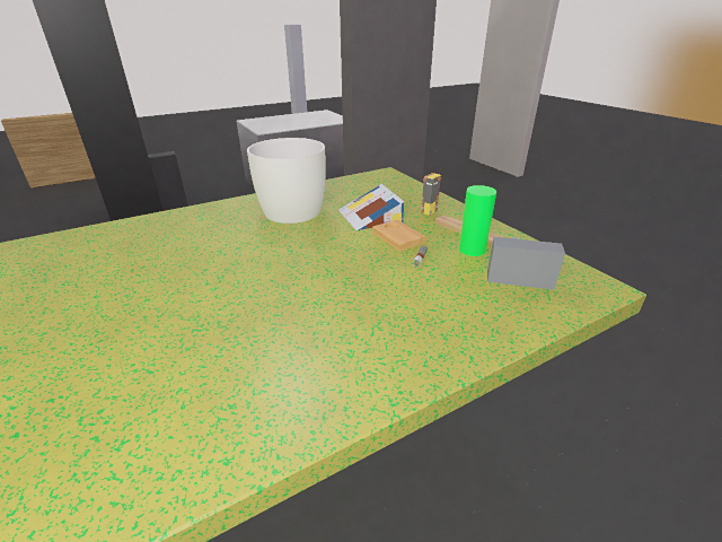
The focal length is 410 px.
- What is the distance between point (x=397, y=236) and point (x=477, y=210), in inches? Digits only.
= 4.7
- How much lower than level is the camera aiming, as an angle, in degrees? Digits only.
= 32
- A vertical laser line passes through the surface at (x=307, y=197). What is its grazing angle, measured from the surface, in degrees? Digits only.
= 8
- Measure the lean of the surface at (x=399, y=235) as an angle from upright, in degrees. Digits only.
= 86
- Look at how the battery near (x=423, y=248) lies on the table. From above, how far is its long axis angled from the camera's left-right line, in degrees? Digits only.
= 69
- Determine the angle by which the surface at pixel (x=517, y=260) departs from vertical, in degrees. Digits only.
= 0
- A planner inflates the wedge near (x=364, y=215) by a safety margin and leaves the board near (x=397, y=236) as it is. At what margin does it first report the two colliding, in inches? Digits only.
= 0.3
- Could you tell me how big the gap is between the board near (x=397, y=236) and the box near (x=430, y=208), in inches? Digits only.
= 2.6
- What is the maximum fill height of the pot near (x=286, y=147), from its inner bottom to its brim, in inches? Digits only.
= 4.1
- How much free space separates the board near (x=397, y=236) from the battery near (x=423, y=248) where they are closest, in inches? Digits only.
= 0.6
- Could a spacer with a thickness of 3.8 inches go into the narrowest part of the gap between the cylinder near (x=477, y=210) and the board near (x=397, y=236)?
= No
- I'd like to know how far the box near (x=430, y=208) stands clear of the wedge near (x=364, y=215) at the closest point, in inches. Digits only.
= 1.7
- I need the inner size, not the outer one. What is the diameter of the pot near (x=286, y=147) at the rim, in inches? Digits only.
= 4.5
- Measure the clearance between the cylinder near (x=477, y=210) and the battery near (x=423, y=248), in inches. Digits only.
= 1.8
